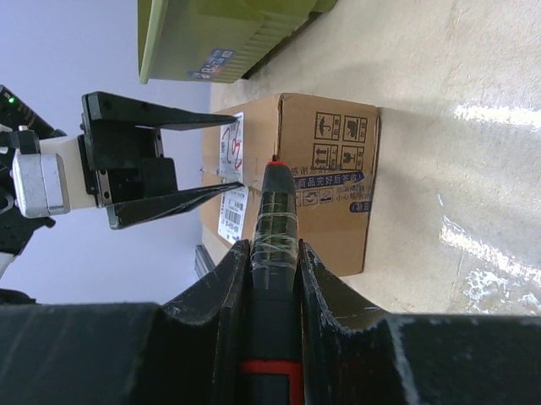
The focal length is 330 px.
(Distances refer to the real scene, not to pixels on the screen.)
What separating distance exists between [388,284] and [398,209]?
0.204ft

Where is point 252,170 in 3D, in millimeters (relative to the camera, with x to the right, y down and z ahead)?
(-21, -32, 286)

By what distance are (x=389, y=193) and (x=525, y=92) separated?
11.3cm

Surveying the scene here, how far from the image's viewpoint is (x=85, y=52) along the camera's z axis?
0.689 m

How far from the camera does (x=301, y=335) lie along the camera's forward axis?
0.341 ft

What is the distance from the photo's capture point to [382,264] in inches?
10.82

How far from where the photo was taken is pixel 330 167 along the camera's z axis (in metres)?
0.260

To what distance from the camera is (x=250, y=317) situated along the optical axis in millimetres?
102

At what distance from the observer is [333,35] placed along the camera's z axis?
0.332 metres

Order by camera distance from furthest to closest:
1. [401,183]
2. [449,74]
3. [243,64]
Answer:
[243,64], [401,183], [449,74]

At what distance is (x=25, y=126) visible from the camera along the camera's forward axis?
0.279 metres

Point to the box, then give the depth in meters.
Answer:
(334, 177), 0.263 meters

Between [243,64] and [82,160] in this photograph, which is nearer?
[82,160]

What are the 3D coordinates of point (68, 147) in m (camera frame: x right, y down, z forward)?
(-0.161, -0.047, 0.254)

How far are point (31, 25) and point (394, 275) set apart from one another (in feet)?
2.624

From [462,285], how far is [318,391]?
0.171 m

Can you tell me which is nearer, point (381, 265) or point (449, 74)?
point (449, 74)

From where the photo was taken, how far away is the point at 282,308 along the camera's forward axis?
0.346 feet
